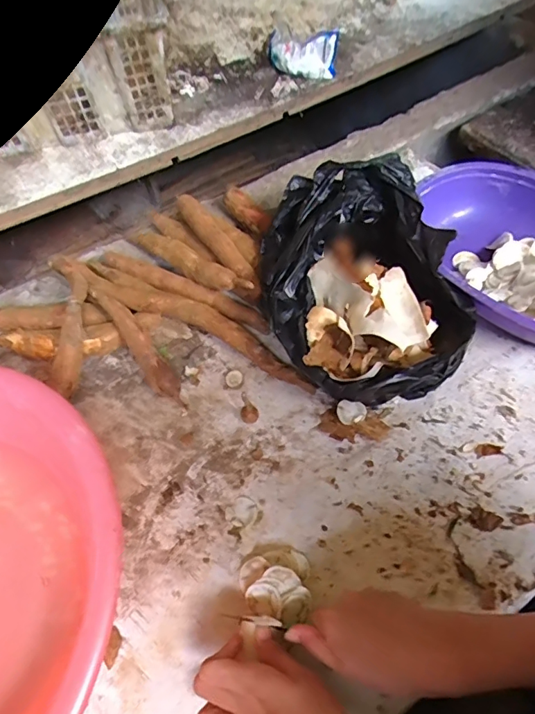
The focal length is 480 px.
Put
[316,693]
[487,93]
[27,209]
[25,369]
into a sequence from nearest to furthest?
[316,693]
[25,369]
[27,209]
[487,93]

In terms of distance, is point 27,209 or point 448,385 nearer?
point 448,385

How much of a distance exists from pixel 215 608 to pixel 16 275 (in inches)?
50.93

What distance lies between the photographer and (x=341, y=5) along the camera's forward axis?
1008 millimetres

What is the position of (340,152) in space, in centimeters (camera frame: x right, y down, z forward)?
(11.6, -32.6, 76.9)

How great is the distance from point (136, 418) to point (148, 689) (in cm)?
25.8

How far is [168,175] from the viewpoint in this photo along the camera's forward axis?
1515 millimetres

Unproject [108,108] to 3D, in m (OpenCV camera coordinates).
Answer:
(-0.249, -0.390, 0.758)

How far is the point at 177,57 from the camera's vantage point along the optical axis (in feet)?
3.066

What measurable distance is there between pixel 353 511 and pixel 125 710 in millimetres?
250

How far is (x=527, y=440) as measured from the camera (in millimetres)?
486

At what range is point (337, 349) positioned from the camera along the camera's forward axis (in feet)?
1.700

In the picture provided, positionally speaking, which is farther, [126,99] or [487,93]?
[487,93]

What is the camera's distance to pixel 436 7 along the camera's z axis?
3.127ft

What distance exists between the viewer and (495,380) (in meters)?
0.526

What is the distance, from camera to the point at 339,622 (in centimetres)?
35.3

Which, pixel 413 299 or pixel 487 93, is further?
pixel 487 93

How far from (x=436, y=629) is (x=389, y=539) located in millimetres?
128

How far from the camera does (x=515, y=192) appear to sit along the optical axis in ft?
2.022

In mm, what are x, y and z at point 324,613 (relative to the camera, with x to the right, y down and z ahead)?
(43, 192, 362)

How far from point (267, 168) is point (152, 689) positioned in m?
1.600

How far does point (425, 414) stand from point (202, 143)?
559 mm

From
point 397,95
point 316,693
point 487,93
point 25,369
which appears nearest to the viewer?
point 316,693
